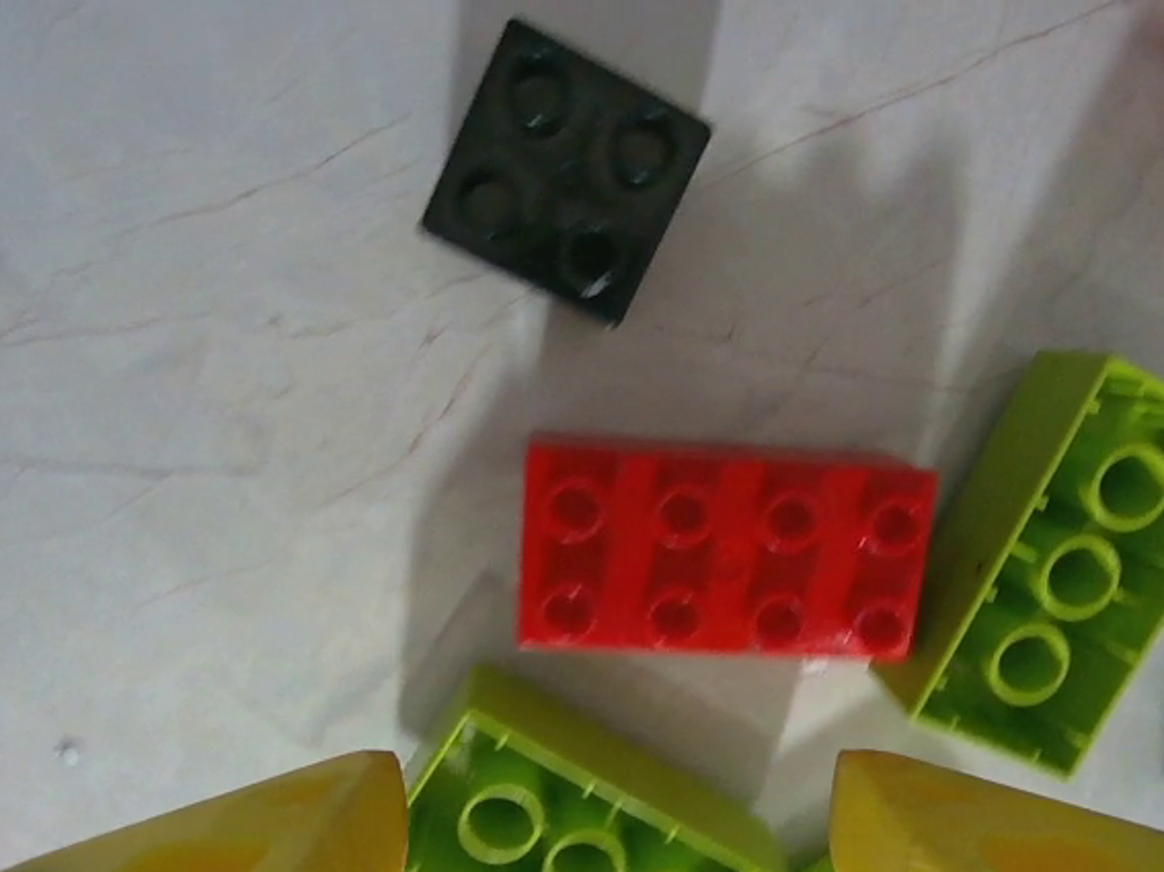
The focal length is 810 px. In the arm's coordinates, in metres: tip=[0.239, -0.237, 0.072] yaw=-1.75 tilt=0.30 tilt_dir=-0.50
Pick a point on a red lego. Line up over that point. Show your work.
Red lego: pixel (655, 544)
Spot straight below the gripper: (586, 635)
Error right in the picture ≈ 0.009 m
Error up in the picture ≈ 0.022 m
Picture right, in the arm's axes = (cos(yaw), sin(yaw)) = (cos(-1.75), sin(-1.75)) = (-0.178, -0.984)
Picture up, in the arm's axes = (-sin(yaw), cos(yaw)) = (0.984, -0.178)
Move = error right · picture right + error up · picture up = 0.009 · (-0.178, -0.984) + 0.022 · (0.984, -0.178) = (0.020, -0.013) m
Goal = tip + move = (0.239, -0.237) + (0.020, -0.013) = (0.259, -0.250) m
Length of the move = √(0.020² + (-0.013)²) = 0.024 m
Already lined up (within 0.02 m)? 0.024 ≥ 0.02, so no
